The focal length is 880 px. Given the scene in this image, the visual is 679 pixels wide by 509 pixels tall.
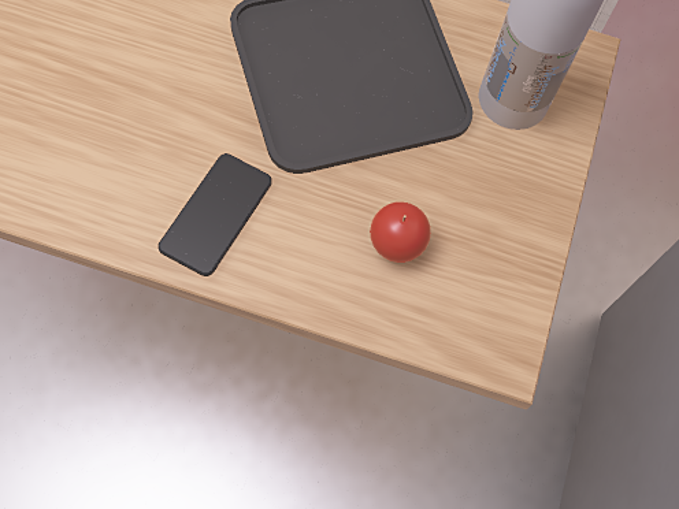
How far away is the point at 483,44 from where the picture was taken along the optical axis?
110.1 centimetres

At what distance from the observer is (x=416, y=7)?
111.4 centimetres

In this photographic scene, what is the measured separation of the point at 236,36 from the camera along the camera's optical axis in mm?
1072

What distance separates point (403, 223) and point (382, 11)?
1.071 feet

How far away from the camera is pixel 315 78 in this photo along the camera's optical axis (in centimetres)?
106.4

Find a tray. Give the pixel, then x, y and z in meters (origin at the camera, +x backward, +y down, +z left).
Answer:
(349, 71), at (-1.071, -0.223, -0.013)

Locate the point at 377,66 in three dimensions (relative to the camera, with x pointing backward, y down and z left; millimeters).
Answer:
(-1076, -231, -47)

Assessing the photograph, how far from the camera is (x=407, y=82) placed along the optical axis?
42.10 inches

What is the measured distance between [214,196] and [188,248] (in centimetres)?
6.9

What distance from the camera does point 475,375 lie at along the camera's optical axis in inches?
36.80

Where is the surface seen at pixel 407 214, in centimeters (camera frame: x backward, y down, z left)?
(-93.7, -4.3, -7.3)

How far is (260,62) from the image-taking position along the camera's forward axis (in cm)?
106.9

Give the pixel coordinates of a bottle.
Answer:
(546, 23)

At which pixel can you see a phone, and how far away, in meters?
[215, 215], 0.982 meters

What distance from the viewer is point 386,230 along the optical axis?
933 mm

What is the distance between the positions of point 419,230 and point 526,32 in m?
0.23
